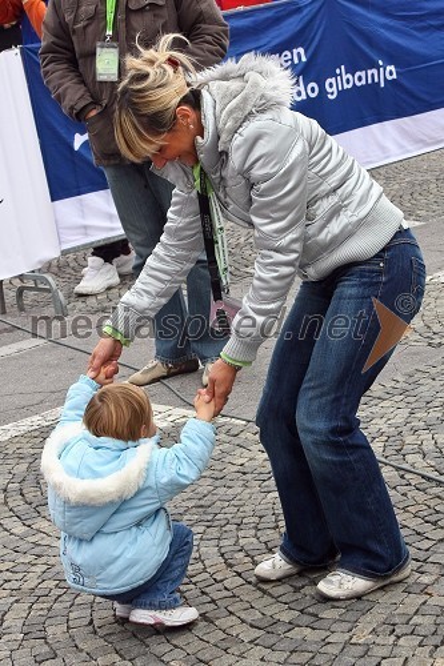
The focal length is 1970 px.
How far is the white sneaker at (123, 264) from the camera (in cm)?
1367.6
